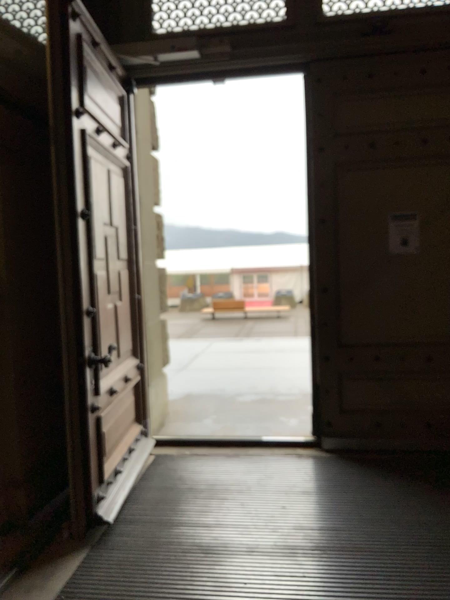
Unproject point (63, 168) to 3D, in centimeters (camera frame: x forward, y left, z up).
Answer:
(256, 82, 65)

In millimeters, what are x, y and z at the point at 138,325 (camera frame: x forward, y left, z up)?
(3938, 679, -214)

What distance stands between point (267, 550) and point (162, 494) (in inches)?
35.6

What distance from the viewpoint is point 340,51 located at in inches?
144

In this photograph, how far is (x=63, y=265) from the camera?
2.56m

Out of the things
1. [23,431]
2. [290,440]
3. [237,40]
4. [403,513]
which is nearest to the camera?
[403,513]

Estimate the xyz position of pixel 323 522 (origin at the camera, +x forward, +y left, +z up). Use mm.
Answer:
(2797, -537, -1235)

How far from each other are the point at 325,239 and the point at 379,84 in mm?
1164

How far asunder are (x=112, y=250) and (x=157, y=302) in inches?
58.2

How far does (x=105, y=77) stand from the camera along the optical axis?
334 cm

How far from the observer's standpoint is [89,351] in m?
2.75

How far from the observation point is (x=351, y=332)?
3.84 m

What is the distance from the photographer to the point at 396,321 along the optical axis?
3.78m

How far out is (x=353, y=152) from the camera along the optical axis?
12.3 ft

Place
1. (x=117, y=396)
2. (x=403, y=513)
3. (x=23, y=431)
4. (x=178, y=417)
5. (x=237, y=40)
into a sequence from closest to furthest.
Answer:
(x=403, y=513) → (x=23, y=431) → (x=117, y=396) → (x=237, y=40) → (x=178, y=417)

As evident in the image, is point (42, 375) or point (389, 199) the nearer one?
point (42, 375)

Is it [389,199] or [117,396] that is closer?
[117,396]

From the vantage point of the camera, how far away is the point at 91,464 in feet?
8.96

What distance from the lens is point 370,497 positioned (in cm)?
307

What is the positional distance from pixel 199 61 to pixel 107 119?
90 centimetres

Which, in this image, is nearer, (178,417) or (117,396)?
(117,396)

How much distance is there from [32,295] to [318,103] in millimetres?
2422

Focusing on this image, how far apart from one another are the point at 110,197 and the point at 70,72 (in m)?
0.84
